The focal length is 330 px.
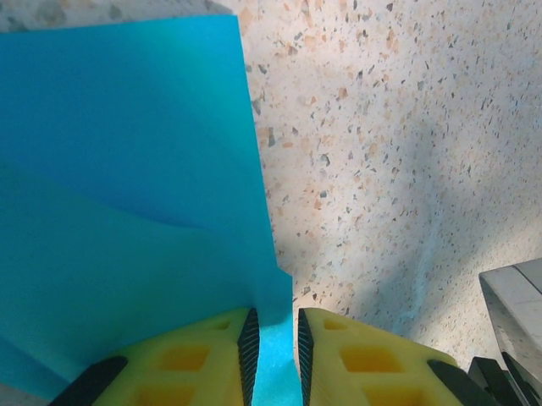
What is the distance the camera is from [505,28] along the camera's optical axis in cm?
15.1

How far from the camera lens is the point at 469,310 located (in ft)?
0.77

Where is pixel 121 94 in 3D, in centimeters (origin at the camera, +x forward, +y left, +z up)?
(5.6, 2.6, 1.9)

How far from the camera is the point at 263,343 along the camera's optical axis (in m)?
0.10

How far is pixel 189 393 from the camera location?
56 mm

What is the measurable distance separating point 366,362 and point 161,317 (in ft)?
0.15

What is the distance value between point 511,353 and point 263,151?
105 millimetres

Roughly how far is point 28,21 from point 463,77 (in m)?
0.15

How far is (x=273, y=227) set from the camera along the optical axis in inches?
3.56

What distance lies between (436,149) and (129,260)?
12.8 cm

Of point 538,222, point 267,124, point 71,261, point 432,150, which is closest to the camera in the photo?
point 71,261

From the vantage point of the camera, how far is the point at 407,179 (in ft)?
0.43

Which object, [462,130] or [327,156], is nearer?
[327,156]

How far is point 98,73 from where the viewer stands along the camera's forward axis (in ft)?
0.17

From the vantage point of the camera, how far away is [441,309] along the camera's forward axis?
0.20 m

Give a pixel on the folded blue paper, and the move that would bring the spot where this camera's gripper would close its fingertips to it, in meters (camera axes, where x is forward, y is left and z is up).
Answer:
[127,169], offset (-0.033, 0.027, 0.040)

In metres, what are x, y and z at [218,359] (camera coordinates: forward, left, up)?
(0.063, 0.010, -0.030)

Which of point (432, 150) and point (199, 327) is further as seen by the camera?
point (432, 150)
